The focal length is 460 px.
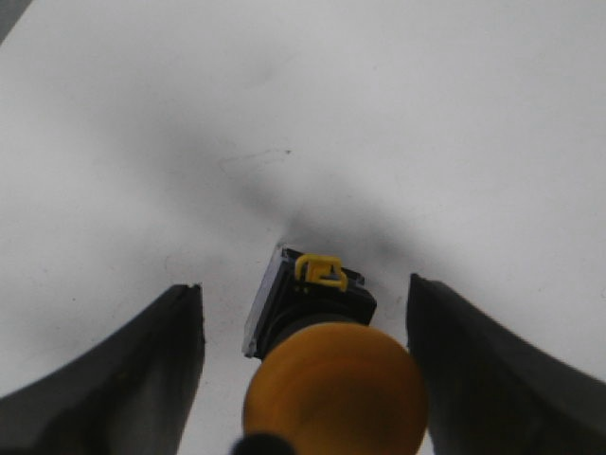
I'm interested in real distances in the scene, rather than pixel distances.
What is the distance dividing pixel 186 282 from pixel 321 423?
84mm

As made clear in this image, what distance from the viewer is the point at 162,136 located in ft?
0.509

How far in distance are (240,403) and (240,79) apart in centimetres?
11.5

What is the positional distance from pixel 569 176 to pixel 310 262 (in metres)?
0.106

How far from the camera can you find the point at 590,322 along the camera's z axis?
18.4cm

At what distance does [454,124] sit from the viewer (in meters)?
0.167

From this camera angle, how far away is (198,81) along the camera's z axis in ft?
0.507

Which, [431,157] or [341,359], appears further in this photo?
[431,157]

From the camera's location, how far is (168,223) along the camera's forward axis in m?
0.159

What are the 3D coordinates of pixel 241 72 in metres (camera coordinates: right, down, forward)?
(-0.021, -0.045, 0.156)

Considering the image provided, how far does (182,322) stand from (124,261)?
2.50 inches

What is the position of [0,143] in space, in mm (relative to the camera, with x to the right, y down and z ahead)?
(-97, -20, 150)

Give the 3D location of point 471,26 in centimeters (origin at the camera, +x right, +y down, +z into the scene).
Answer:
(5.8, -6.3, 16.3)

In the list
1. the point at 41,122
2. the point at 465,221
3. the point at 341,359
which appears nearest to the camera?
the point at 341,359

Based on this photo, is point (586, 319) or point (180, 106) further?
point (586, 319)

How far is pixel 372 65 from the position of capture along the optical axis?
6.33 inches

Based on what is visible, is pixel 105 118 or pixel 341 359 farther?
pixel 105 118

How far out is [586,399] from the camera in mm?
68

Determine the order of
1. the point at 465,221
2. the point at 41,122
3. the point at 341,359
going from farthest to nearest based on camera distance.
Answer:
the point at 465,221, the point at 41,122, the point at 341,359

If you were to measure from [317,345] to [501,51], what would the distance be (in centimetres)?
12.8

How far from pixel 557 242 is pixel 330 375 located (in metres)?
0.126

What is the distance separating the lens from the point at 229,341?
167 millimetres

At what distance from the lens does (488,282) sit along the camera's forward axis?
176 mm
